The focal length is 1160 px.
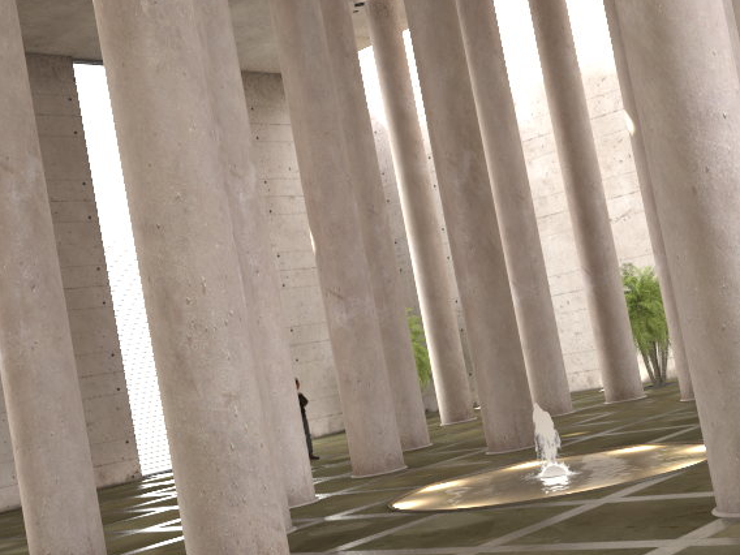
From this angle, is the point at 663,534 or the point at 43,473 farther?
the point at 43,473

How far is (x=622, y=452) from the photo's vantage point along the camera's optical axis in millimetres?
14303

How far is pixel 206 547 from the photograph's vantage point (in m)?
8.86

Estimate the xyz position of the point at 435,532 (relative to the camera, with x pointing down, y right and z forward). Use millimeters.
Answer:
(2347, 608, 10618)

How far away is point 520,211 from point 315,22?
22.9 ft

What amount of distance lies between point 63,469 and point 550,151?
2045 centimetres

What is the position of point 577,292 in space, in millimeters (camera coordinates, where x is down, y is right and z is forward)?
(392, 5450, 30165)

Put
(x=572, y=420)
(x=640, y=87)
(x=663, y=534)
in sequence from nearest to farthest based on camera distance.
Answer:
(x=663, y=534) < (x=640, y=87) < (x=572, y=420)

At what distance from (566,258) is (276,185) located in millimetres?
8431

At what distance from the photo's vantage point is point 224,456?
350 inches

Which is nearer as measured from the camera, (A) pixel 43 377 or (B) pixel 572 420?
(A) pixel 43 377

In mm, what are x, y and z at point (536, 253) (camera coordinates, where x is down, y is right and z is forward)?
(-487, 3358, 23270)

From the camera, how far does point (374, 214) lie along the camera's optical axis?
2155 centimetres

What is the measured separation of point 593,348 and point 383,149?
9.09 m

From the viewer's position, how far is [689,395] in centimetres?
2059

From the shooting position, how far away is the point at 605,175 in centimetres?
2936

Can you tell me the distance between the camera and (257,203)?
15513 millimetres

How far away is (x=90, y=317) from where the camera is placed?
27665 mm

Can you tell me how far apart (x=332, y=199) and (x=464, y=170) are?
2.07m

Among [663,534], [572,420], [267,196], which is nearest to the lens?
[663,534]

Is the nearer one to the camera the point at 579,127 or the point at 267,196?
the point at 579,127

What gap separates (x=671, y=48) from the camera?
28.6 feet

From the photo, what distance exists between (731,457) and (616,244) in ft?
69.2
